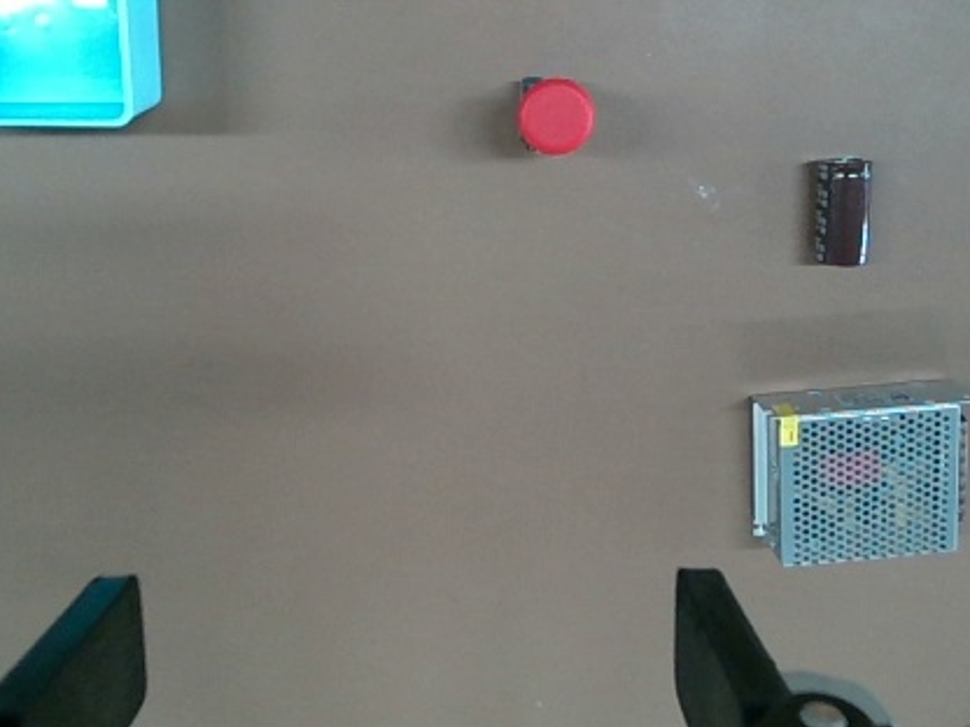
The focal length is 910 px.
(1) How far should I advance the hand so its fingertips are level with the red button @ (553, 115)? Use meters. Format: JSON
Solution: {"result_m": 0.300}
